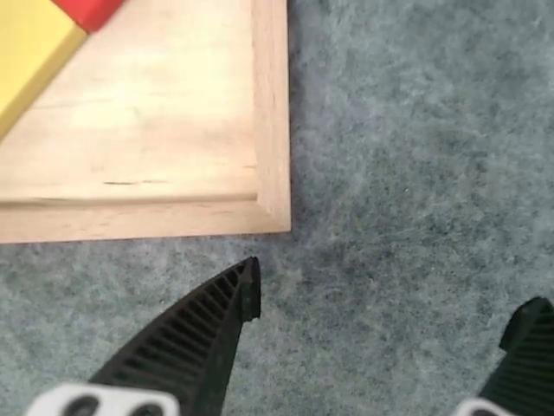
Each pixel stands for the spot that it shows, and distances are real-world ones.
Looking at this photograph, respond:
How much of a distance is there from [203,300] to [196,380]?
2.7 centimetres

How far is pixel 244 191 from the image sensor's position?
131 mm

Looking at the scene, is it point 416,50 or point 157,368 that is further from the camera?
point 416,50

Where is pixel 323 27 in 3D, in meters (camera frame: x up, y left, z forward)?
(0.058, -0.012, 0.126)

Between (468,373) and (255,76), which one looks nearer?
(255,76)

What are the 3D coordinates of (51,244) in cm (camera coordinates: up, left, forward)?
(-1.2, 7.7, 12.8)

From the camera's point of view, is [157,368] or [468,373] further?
[468,373]

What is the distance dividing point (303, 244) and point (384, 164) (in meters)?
0.039

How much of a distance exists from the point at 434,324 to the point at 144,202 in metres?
0.111

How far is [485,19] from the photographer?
0.130 metres

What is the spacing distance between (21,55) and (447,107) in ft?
0.440

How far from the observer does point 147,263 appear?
0.132 m

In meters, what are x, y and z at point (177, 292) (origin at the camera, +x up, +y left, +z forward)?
(-0.029, 0.037, 0.134)

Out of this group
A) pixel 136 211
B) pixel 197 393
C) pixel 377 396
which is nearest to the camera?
pixel 197 393

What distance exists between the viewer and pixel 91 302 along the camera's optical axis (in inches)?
5.19

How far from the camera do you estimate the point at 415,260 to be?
140 mm

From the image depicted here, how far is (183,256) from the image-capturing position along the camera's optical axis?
133mm

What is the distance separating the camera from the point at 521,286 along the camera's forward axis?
0.145 meters

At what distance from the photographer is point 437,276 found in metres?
0.142

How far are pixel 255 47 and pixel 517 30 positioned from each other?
88 millimetres

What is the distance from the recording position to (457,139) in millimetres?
134

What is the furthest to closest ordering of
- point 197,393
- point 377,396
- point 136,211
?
point 377,396
point 136,211
point 197,393

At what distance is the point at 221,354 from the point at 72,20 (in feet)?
0.336
